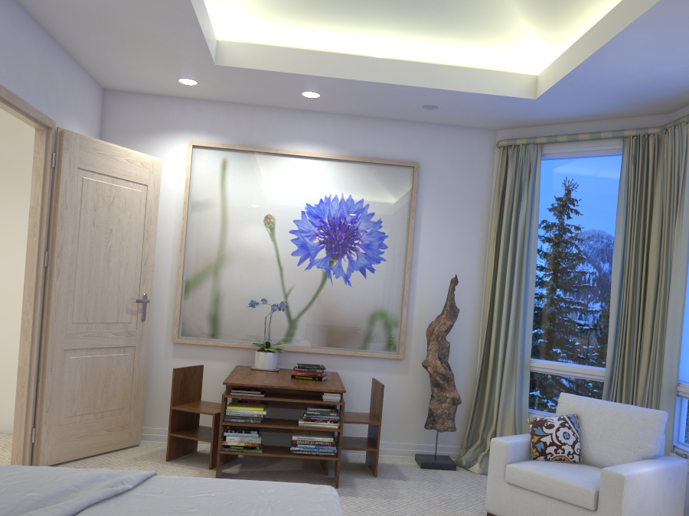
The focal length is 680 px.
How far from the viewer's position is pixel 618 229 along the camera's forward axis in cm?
444

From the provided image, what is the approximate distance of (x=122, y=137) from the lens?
4.96 metres

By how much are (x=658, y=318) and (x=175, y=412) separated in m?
3.13

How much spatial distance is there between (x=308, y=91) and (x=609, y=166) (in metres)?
2.11

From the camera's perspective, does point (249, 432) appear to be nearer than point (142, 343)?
Yes

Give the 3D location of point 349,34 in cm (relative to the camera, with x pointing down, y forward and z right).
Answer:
(-137, 426, 3)

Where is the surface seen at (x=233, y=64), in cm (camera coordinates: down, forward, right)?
(-116, 419, -67)

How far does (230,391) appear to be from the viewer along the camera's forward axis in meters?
4.16

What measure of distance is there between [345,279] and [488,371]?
48.9 inches

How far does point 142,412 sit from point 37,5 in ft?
8.68

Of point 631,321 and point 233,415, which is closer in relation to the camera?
point 233,415

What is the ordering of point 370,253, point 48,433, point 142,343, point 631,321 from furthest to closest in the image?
point 370,253
point 142,343
point 631,321
point 48,433

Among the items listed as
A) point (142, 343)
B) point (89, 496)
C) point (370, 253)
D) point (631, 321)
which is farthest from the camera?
point (370, 253)

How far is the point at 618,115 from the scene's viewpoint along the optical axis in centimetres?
451

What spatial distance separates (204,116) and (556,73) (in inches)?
96.7

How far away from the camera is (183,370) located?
14.7 ft

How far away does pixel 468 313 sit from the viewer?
507 centimetres

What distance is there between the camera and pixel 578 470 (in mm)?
3459

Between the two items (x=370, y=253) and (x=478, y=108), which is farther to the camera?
(x=370, y=253)

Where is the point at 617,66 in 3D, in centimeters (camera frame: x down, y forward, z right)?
(-101, 363, 144)

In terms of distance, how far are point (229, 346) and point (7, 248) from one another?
1703 millimetres

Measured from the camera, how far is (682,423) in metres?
3.86

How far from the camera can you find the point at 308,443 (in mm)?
4074
